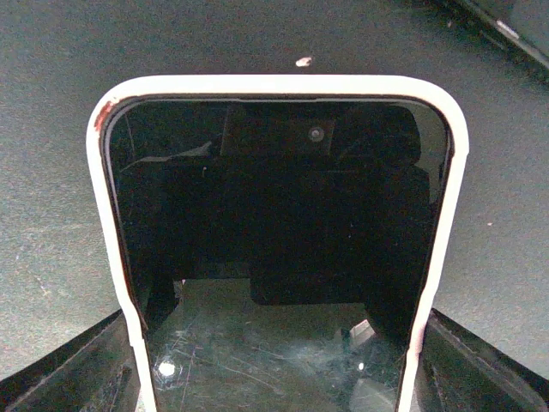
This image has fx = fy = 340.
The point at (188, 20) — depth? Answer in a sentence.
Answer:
The point at (188, 20) lies at roughly 6.6 centimeters from the camera.
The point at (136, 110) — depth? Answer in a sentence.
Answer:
The point at (136, 110) lies at roughly 6.9 centimeters from the camera.
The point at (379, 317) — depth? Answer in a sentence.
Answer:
The point at (379, 317) lies at roughly 8.7 centimeters from the camera.
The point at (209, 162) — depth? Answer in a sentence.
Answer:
The point at (209, 162) lies at roughly 7.4 centimeters from the camera.
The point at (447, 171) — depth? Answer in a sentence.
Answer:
The point at (447, 171) lies at roughly 7.5 centimeters from the camera.
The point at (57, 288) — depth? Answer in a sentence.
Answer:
The point at (57, 288) lies at roughly 9.0 centimeters from the camera.
